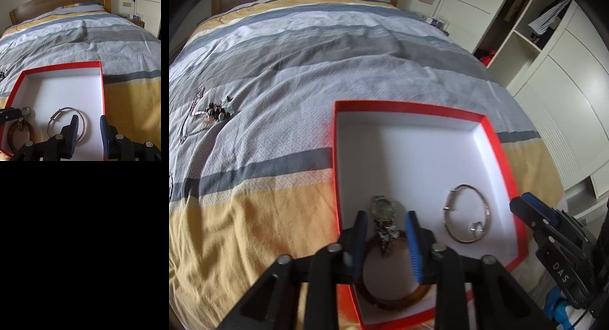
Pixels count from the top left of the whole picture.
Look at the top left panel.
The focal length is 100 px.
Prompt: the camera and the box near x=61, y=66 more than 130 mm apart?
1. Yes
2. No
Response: 1. Yes

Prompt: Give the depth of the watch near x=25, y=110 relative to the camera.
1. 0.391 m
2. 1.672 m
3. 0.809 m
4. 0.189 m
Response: 4. 0.189 m

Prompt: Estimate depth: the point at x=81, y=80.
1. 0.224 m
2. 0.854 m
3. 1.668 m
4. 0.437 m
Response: 1. 0.224 m

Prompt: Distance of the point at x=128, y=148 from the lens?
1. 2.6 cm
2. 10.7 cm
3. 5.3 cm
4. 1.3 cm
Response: 3. 5.3 cm

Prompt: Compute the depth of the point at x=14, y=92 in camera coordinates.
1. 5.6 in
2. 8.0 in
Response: 2. 8.0 in

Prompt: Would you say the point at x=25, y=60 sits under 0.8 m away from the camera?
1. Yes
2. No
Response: 1. Yes

